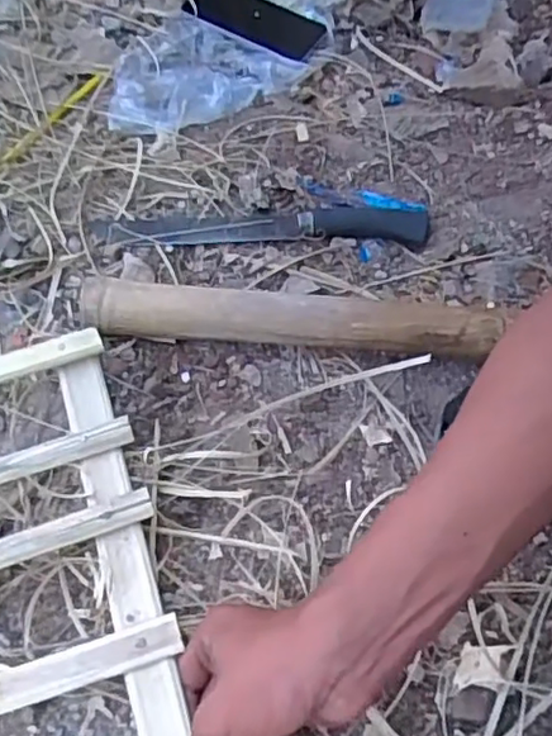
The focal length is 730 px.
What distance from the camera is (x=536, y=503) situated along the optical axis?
13.99 inches

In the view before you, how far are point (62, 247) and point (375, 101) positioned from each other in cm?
37.3

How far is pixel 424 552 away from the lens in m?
0.356

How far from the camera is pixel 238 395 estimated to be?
0.551 meters

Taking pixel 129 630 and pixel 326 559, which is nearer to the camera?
pixel 129 630

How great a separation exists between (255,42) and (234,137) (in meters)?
0.171

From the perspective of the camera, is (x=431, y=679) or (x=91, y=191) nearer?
(x=431, y=679)

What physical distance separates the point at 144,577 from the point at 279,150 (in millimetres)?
437

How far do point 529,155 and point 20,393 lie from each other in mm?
540

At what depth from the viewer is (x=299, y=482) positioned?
512mm

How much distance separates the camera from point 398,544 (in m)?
0.359

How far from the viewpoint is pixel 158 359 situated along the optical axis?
1.853 feet

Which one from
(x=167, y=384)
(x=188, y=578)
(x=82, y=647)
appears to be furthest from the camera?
(x=167, y=384)

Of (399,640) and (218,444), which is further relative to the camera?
(218,444)

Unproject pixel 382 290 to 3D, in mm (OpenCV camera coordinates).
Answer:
(93, -67, 629)

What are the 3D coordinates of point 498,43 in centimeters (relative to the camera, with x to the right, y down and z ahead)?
(26.7, -39.0, 85.1)

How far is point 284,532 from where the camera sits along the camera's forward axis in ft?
1.601

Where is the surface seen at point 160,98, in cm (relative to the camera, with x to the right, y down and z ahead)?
(-12.0, -27.9, 73.8)

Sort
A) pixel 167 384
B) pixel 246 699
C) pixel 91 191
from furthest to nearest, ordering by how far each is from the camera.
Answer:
pixel 91 191
pixel 167 384
pixel 246 699

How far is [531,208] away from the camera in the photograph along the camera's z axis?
683mm

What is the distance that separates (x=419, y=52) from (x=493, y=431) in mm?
627

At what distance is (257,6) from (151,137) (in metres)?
0.268

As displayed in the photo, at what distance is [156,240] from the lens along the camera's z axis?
621 mm
